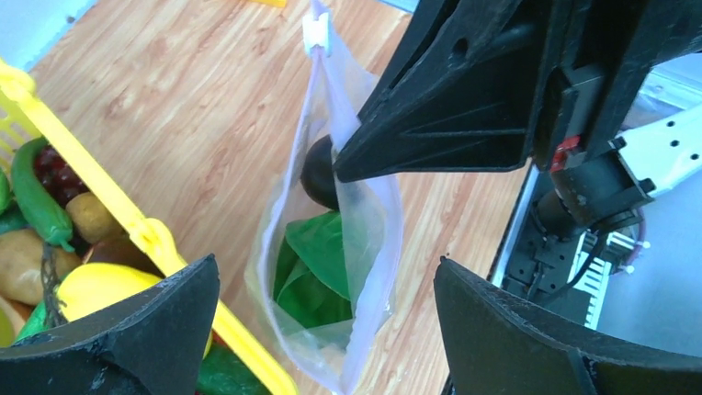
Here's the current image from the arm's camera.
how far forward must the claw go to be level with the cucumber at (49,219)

14.7 centimeters.

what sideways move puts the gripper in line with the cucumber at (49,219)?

Maybe 25.9 centimeters left.

